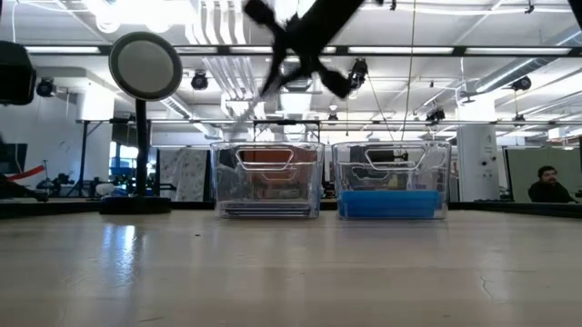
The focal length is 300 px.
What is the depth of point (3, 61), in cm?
24.8
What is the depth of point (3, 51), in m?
0.253
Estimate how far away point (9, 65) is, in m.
0.254
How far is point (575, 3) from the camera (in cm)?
39.7
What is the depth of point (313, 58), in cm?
41.0
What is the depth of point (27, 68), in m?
0.270
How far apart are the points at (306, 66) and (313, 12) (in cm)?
6.8
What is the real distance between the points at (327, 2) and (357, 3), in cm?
4.3
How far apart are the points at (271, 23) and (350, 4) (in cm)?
10.6
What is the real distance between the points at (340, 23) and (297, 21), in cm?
5.6
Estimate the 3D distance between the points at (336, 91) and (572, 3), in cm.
33.6
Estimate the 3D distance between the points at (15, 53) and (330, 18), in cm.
33.0
